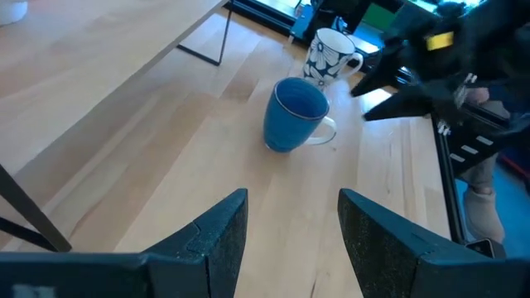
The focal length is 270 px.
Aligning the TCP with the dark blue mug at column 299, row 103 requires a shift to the right.
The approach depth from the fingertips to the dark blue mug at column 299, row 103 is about 0.350 metres.
